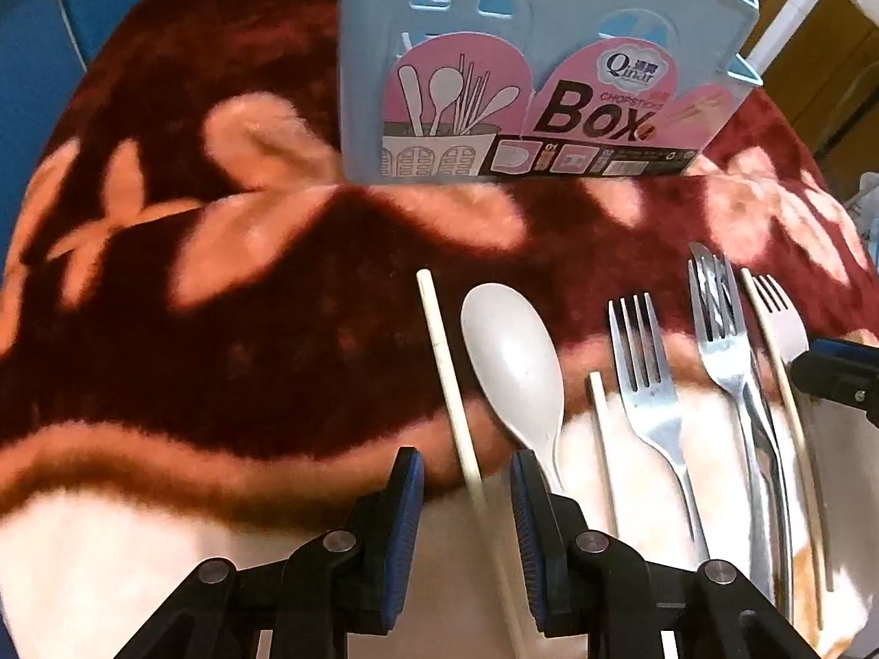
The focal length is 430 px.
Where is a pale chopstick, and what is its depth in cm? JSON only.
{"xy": [459, 425], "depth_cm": 12.5}
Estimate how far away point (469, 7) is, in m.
0.092
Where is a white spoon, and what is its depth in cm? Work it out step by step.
Pixel: (512, 354)
Opposite edges: (481, 285), (555, 451)
Size in the image = √((555 − 481)² + (451 − 285)²) = 182 px
True size ≈ 5.9 cm
Depth = focal length × true size / size in the image = 430 × 5.9 / 182 = 13.9 cm
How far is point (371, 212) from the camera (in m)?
0.148
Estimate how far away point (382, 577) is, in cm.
7.2
